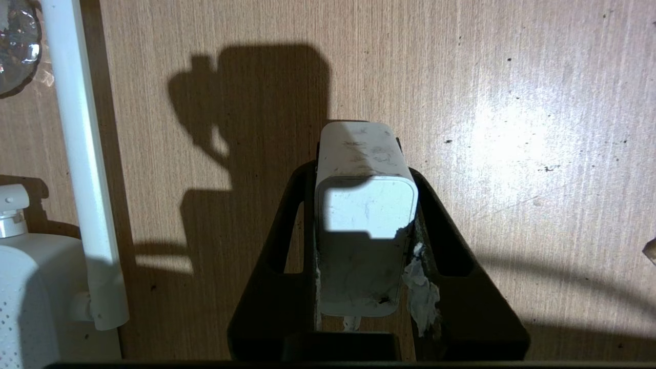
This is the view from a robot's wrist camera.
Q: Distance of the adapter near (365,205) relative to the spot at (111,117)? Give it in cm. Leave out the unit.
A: 15.0
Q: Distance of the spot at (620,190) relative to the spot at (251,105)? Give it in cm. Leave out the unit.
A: 17.1
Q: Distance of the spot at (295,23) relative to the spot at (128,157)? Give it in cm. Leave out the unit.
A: 11.0
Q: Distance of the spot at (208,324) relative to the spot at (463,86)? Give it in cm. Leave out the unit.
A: 18.0
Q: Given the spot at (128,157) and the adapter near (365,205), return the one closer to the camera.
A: adapter near (365,205)
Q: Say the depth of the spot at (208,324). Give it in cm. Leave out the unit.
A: 18.7
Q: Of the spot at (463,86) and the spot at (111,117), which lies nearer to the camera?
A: spot at (463,86)
